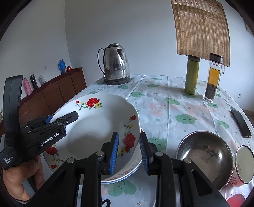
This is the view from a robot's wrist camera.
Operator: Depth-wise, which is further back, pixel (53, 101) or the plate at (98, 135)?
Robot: The farther one is pixel (53, 101).
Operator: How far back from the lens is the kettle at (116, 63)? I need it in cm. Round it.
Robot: Its depth is about 51 centimeters.
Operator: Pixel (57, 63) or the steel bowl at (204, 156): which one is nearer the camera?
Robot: The steel bowl at (204, 156), it seems.
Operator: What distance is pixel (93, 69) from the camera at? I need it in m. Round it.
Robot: The depth is 2.03 meters.
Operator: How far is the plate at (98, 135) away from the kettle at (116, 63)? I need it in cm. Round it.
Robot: The distance is about 46 centimeters.
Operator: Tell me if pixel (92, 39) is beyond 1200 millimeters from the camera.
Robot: Yes.
